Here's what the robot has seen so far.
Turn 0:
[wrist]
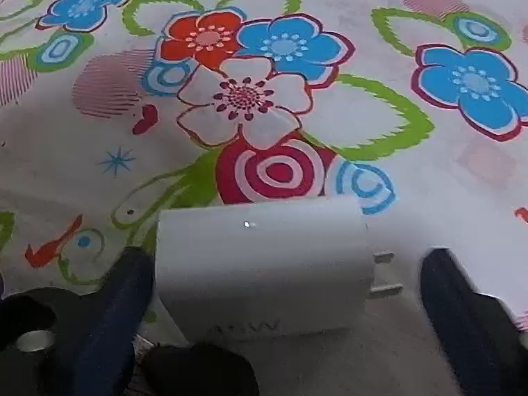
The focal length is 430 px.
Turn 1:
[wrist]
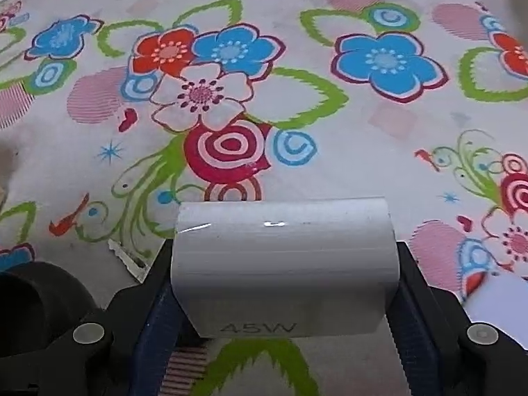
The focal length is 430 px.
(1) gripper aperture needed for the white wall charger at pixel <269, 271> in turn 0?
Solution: ~5.6 cm.
